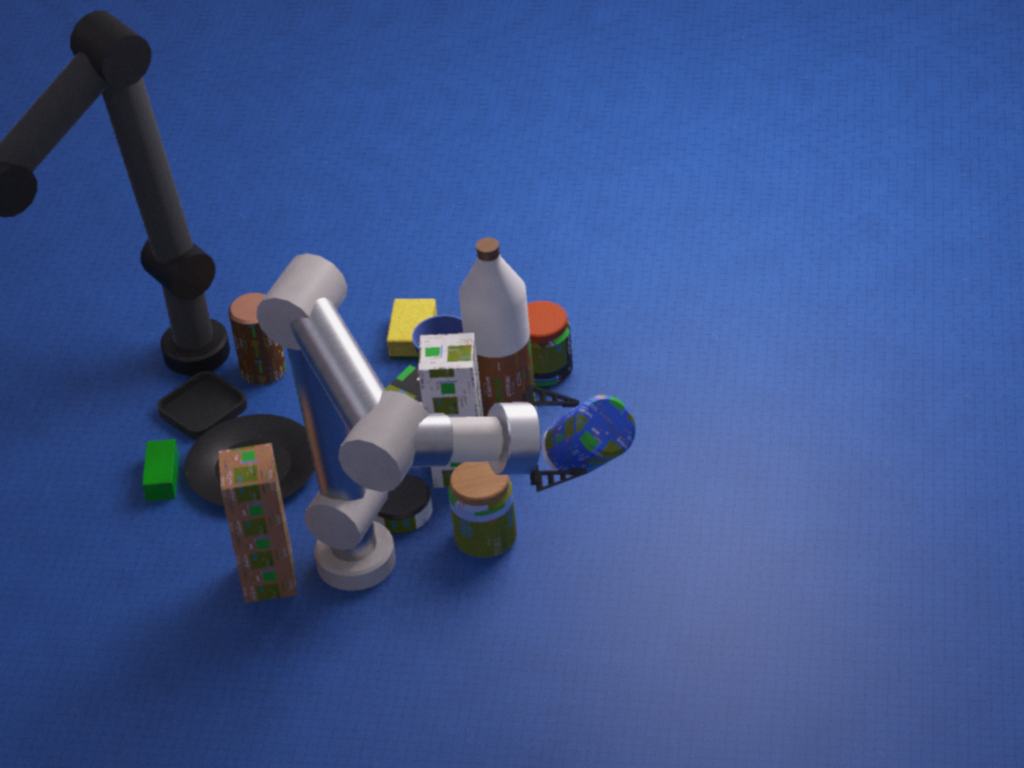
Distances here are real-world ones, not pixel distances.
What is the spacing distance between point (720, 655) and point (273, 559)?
57.6 centimetres

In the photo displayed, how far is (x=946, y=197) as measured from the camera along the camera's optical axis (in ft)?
11.89

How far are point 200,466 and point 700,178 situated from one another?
92.6 centimetres

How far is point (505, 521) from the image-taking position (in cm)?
310.8

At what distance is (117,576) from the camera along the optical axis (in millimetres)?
3165

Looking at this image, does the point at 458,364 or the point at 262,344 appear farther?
the point at 262,344

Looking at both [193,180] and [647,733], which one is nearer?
[647,733]

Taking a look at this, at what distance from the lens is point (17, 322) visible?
3.57 meters

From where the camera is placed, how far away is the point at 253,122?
389.7cm

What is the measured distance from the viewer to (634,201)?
3.67 metres

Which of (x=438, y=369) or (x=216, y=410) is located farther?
(x=216, y=410)

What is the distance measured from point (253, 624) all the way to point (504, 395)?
1.510ft

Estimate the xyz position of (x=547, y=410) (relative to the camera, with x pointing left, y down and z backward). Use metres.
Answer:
(-0.049, 0.037, -3.341)

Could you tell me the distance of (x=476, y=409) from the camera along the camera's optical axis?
314.7 centimetres

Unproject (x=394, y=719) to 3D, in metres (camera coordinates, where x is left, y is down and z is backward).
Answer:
(0.143, 0.409, -2.951)

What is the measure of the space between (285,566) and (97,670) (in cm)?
26.9

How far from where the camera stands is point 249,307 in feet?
11.03

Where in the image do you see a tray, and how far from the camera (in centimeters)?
(201, 404), 339.8 centimeters
